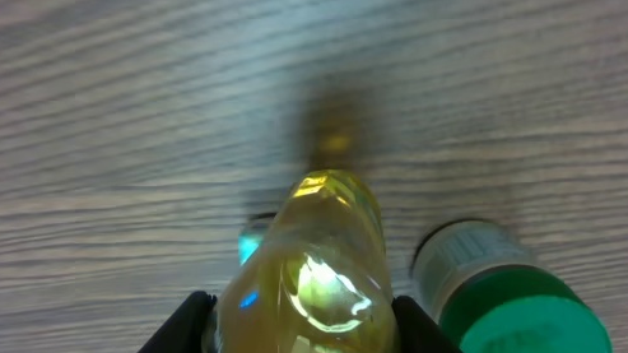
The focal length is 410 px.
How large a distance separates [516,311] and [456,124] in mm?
103

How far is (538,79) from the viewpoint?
0.219 metres

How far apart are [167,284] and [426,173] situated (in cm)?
17.0

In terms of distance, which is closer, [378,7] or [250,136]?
[378,7]

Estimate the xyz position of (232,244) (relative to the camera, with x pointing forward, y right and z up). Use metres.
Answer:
(0.249, -0.049, -0.040)

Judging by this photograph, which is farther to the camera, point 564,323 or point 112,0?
point 112,0

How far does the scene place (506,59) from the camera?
0.712 ft

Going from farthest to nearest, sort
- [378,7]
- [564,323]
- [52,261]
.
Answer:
[52,261], [378,7], [564,323]

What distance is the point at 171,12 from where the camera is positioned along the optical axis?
215mm

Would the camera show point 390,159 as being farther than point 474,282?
Yes

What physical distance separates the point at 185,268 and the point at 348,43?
0.536ft

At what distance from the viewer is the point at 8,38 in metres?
0.220

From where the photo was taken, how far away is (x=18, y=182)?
241 mm

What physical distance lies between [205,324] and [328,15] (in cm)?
17.4

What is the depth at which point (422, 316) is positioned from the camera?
0.265 feet

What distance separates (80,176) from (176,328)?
0.653ft

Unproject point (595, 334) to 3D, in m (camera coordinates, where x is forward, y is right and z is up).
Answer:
(0.166, 0.114, -0.064)

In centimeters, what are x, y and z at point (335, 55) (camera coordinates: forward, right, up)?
(21.9, 1.2, 6.5)

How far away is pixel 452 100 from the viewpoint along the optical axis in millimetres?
223

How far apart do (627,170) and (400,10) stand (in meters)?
0.158

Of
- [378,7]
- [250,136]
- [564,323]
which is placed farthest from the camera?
[250,136]

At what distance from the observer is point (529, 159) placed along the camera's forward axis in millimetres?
231

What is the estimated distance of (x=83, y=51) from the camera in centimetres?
22.1
